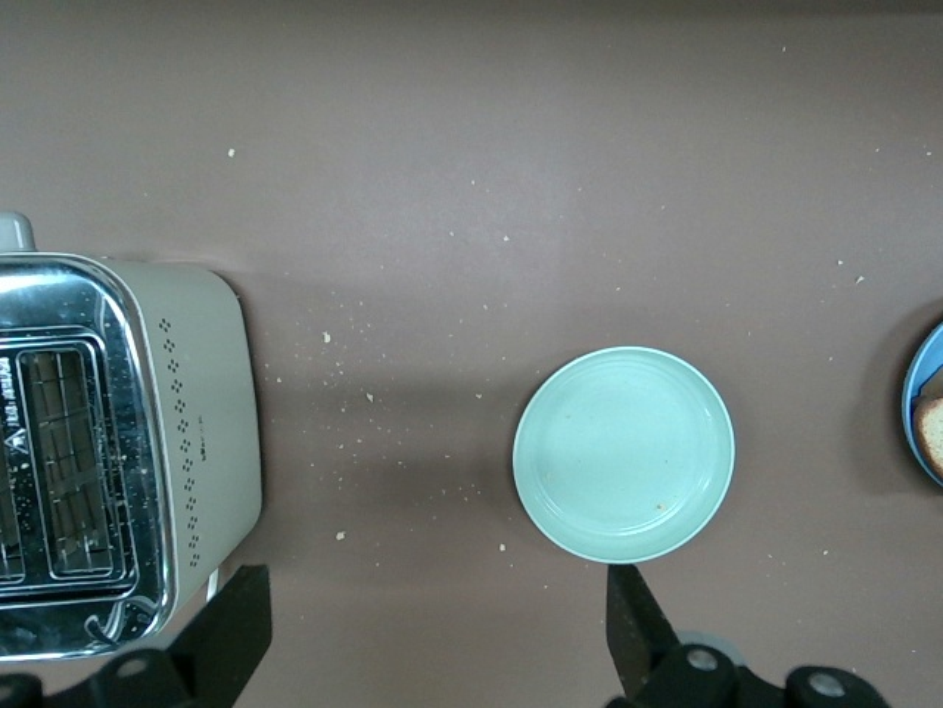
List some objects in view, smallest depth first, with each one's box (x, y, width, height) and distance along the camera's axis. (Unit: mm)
1. white toaster: [0, 212, 261, 449], 333 mm
2. blue plate: [513, 347, 222, 216], 525 mm

